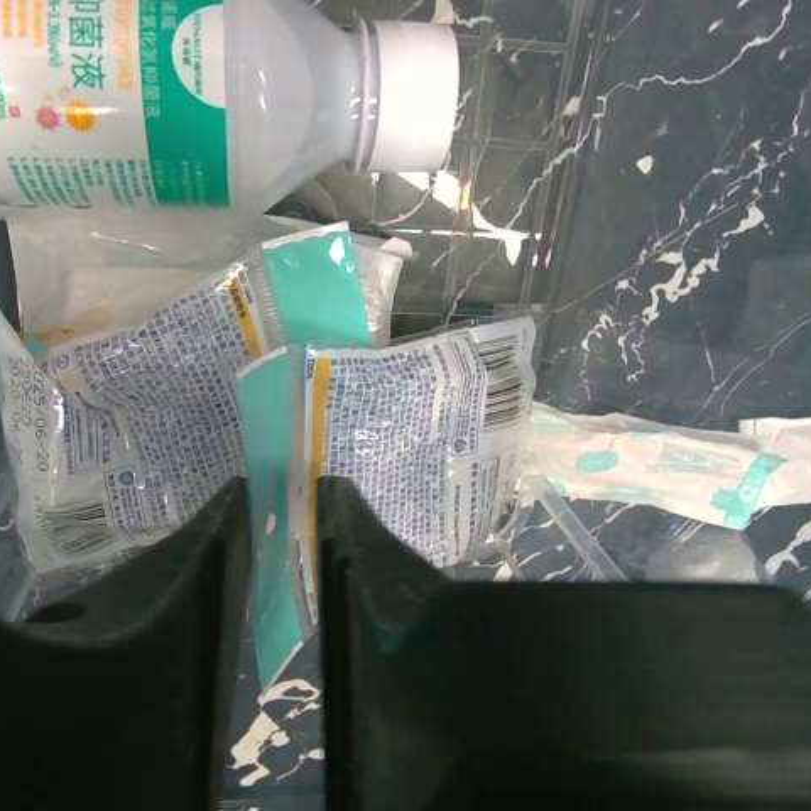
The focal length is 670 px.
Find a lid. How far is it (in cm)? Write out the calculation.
Position in the image: (416, 51)
Edge pixels: (378, 96), (457, 100)
Apparent size = √((457 - 378)² + (100 - 96)²) = 79 px
Actual size ≈ 1.6 cm
Depth = focal length × actual size / apparent size = 670 × 1.6 / 79 = 13.6 cm
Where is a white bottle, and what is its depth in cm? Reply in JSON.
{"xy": [41, 102], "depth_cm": 11.3}
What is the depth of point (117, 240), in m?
0.166
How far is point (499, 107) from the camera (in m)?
0.163
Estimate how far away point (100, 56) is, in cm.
11.2
